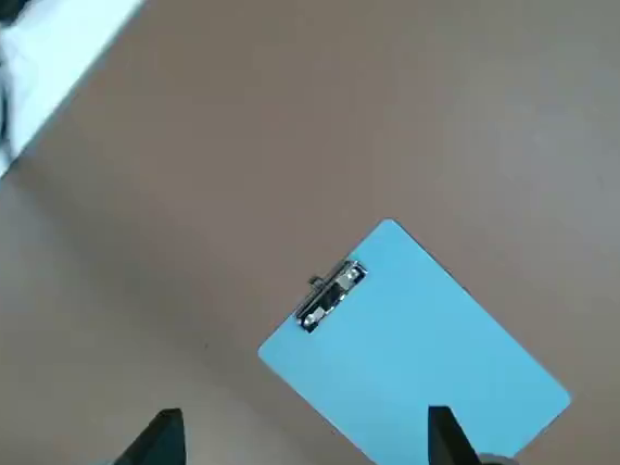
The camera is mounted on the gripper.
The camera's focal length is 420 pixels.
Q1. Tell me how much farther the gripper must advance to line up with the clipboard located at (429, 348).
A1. ~32.7 centimeters.

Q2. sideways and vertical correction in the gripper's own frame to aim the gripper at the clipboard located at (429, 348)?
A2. 12.0 centimeters to the right, 8.4 centimeters down.

